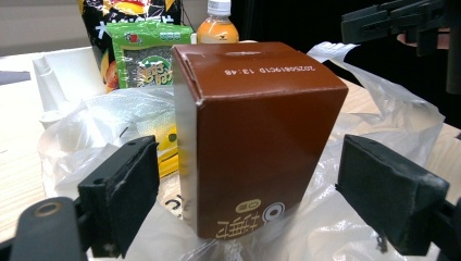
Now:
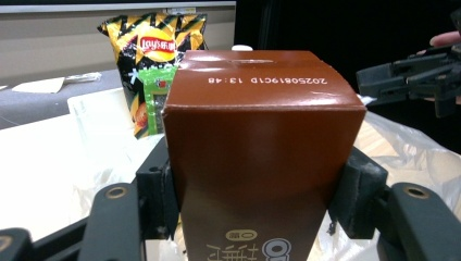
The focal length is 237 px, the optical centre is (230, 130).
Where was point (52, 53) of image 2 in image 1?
[20, 26]
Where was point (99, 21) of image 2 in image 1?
out of view
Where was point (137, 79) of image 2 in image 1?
[105, 34]
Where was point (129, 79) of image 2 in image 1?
[97, 34]
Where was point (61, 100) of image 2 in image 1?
hidden
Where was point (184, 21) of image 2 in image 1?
out of view
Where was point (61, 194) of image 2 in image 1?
[22, 156]
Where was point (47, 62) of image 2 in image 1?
[14, 35]
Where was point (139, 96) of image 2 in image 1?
[109, 53]
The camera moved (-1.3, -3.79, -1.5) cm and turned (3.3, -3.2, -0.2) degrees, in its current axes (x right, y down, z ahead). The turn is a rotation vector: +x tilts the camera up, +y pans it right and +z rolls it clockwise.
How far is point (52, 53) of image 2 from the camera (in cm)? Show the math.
Same point in image 1: (20, 26)
Lens distortion: small
Corrected for the turn = (20, 26) rotated by (-3.3, 3.2, 0.2) degrees = (47, 45)
Disparity in y = 45 − 53 = -8 px, too small to triangulate
Depth ≈ 132.1 cm
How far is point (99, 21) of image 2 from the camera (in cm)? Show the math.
Same point in image 1: out of view, so can't triangulate
Depth ≈ 136.4 cm
